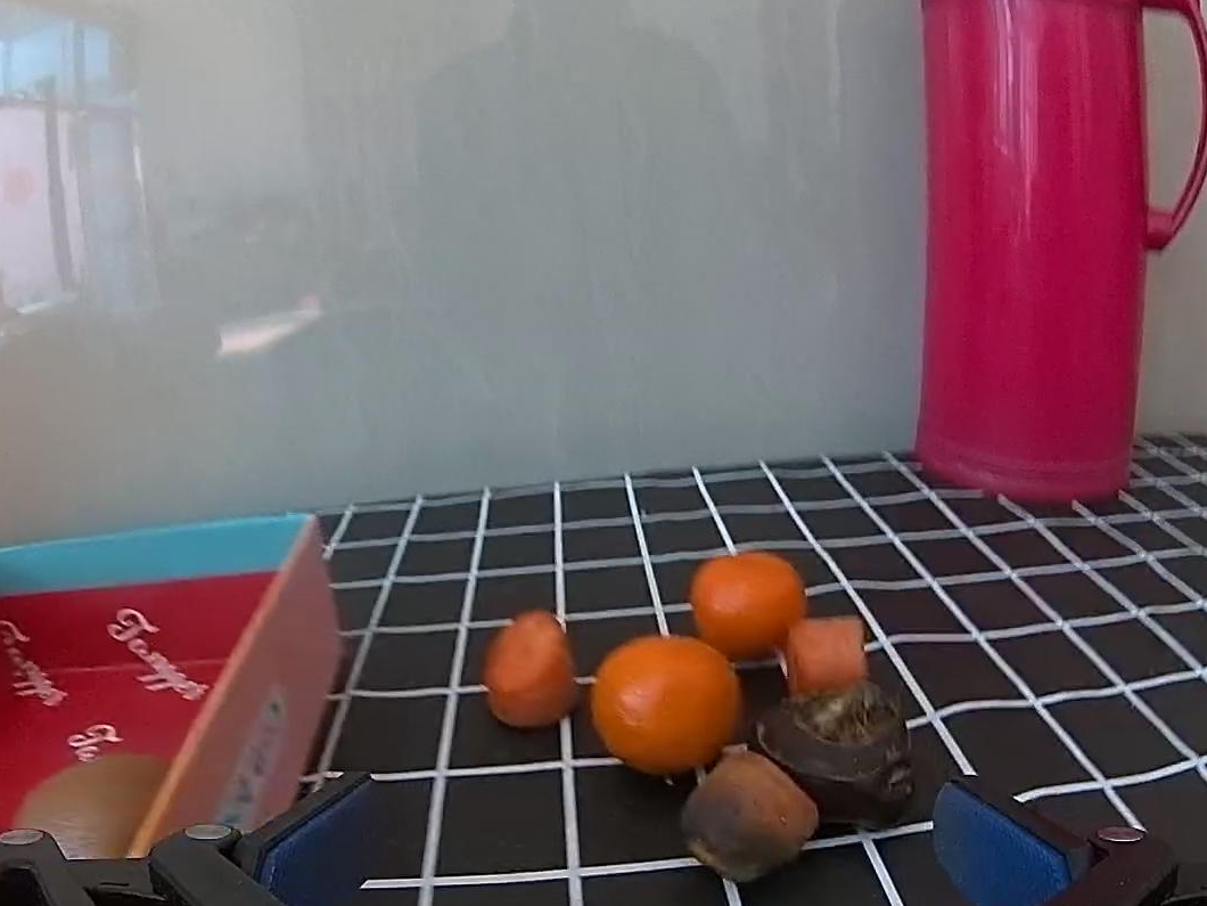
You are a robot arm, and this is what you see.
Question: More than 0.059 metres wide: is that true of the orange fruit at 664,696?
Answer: no

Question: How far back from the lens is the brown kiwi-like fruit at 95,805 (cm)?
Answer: Maybe 16.4 centimetres.

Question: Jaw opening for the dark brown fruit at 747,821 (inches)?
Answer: Roughly 1.2 inches.

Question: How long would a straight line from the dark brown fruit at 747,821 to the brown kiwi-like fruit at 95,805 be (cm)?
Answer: Best guess: 15.7 centimetres.

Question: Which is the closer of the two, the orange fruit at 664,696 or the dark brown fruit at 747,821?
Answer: The nearer one is the dark brown fruit.

